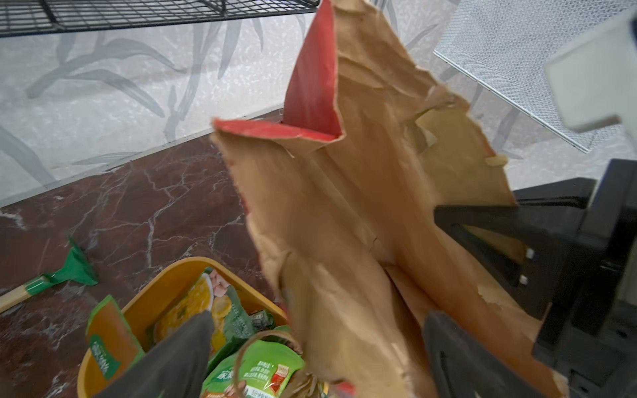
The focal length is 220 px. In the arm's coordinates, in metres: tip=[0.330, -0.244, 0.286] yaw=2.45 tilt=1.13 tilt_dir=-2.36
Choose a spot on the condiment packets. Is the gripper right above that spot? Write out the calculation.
Condiment packets: pixel (261, 368)
Where the gripper would land: (281, 358)
Error right in the image ≈ -0.021 m
Error up in the image ≈ -0.009 m
Image right, in the arm's axes = (cos(yaw), sin(yaw)) = (cos(2.45), sin(2.45)) = (-0.770, 0.638)
Image up, in the arm's axes = (-sin(yaw), cos(yaw)) = (-0.638, -0.770)
Move = error right × image right + error up × image up = -0.021 × (-0.770, 0.638) + (-0.009) × (-0.638, -0.770) = (0.022, -0.006) m
New position = tip + move = (0.330, -0.244) + (0.022, -0.006) = (0.352, -0.250) m
Length of the move = √(0.022² + (-0.006)²) = 0.023 m
Lined up (within 0.02 m)? 0.023 ≥ 0.02, so no
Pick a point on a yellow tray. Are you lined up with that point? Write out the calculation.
Yellow tray: pixel (163, 293)
Where the gripper would land: (281, 358)
Error right in the image ≈ -0.157 m
Error up in the image ≈ 0.066 m
Image right, in the arm's axes = (cos(yaw), sin(yaw)) = (cos(2.45), sin(2.45)) = (-0.770, 0.638)
Image up, in the arm's axes = (-sin(yaw), cos(yaw)) = (-0.638, -0.770)
Move = error right × image right + error up × image up = -0.157 × (-0.770, 0.638) + 0.066 × (-0.638, -0.770) = (0.079, -0.151) m
New position = tip + move = (0.330, -0.244) + (0.079, -0.151) = (0.409, -0.395) m
Length of the move = √(0.079² + (-0.151)²) = 0.170 m
Lined up (within 0.02 m)? 0.170 ≥ 0.02, so no
